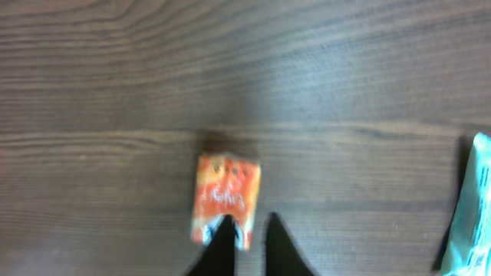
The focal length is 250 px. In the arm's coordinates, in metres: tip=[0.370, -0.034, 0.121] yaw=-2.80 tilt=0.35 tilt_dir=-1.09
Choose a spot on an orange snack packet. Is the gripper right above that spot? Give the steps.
Orange snack packet: pixel (229, 175)
Where the gripper would land: (251, 166)
Offset right in the picture ≈ -0.018 m
Offset up in the picture ≈ -0.008 m
Picture right, in the arm's axes = (cos(yaw), sin(yaw)) = (cos(-2.80), sin(-2.80)) = (-0.942, -0.335)
Picture up, in the arm's axes = (-sin(yaw), cos(yaw)) = (0.335, -0.942)
Move = offset right * picture right + offset up * picture up = -0.018 * (-0.942, -0.335) + (-0.008) * (0.335, -0.942) = (0.014, 0.014) m
Goal = tip + move = (0.370, -0.034) + (0.014, 0.014) = (0.384, -0.020) m
Length of the move = sqrt(0.014^2 + 0.014^2) = 0.01980 m
Lined up (within 0.02 m)? 0.01980 < 0.02, so yes
